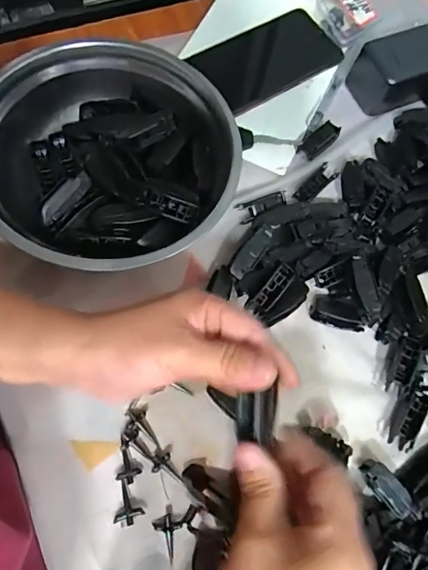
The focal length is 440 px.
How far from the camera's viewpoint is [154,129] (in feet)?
1.19

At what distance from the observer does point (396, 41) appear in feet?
1.36

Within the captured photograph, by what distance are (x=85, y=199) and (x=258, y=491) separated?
25.1cm

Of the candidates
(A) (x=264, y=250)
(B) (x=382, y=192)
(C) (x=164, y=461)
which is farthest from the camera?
(B) (x=382, y=192)

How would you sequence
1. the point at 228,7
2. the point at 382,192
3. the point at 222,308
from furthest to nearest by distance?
the point at 228,7 → the point at 382,192 → the point at 222,308

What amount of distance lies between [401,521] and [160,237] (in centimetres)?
27.0

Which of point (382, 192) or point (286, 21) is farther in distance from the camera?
point (286, 21)

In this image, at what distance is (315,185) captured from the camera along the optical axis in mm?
398

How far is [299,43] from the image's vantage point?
1.511 ft

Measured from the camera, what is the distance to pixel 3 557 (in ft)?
0.78

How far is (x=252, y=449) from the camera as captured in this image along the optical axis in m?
0.23

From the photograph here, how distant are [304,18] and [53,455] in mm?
475

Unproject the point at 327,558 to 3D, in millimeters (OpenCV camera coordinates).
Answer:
(49, 118, 189)

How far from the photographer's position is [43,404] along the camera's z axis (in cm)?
31.5

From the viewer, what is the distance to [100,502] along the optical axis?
305mm

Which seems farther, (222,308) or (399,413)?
(399,413)

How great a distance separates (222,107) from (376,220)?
0.550 ft

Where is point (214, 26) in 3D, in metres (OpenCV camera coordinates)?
(0.000, -0.263, 0.446)

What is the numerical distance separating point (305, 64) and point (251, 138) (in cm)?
13.2

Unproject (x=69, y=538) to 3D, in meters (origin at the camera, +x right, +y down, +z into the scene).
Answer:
(-0.097, 0.171, 0.294)

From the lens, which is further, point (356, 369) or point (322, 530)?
point (356, 369)

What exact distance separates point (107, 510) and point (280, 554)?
15.5 centimetres

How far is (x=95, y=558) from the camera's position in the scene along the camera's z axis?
0.29m
